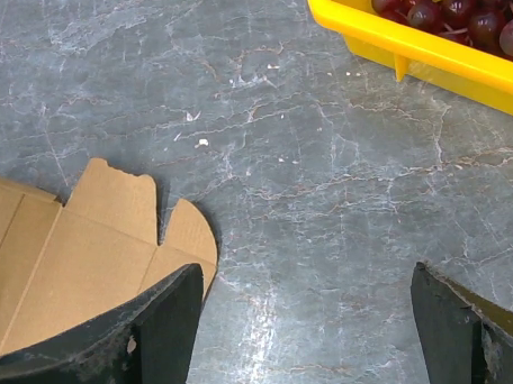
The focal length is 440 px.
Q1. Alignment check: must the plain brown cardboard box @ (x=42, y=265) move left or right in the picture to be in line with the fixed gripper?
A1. Right

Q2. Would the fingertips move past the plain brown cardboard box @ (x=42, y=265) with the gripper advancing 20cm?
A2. Yep

